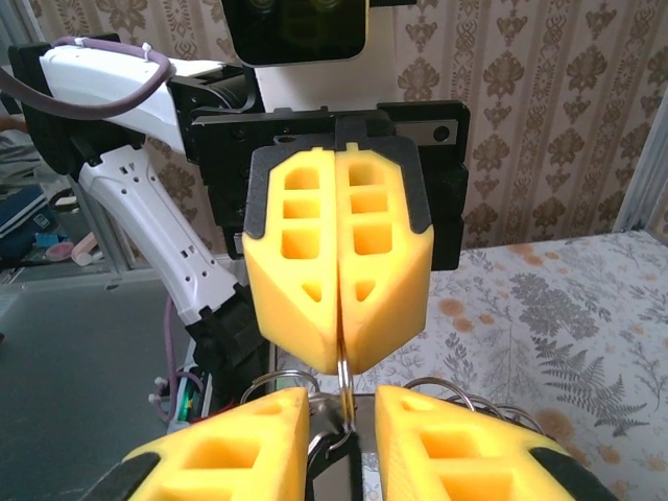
What depth would a depth sensor at the camera report for point 147,385?
A) 26 cm
B) 55 cm
-> B)
What depth would a depth sensor at the camera report for point 511,257?
A) 160 cm
B) 34 cm
C) 74 cm
D) 350 cm
-> C)
What depth would a depth sensor at the camera report for point 44,81?
A) 35 cm
B) 12 cm
C) 7 cm
D) 20 cm
-> A)
What depth would a depth sensor at the camera report for point 416,384?
A) 51 cm
B) 14 cm
C) 26 cm
D) 7 cm
-> A)
What depth would a depth sensor at the camera report for point 195,473?
A) 6 cm
B) 12 cm
C) 1 cm
D) 3 cm
-> A)
What depth would a depth sensor at the camera report for point 576,151?
A) 41 cm
B) 75 cm
C) 22 cm
-> B)
Would you say point 213,64 sits under 10 cm away from the camera?
A) Yes
B) No
-> B)
